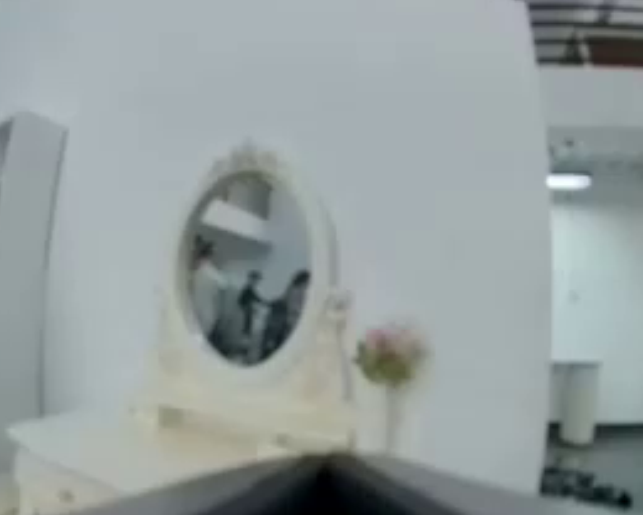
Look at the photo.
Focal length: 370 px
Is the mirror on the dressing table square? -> No, it's oval
the depth at the point at 147,437? Give it in m. Round it. Just the number. -> 0.89
How far does point 612,342 sit from the point at 147,437? Give it in m. Round it. Just the number. -> 3.72
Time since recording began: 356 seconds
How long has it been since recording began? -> 356 seconds
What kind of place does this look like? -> An indoor room with plain white walls
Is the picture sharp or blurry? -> It's blurry
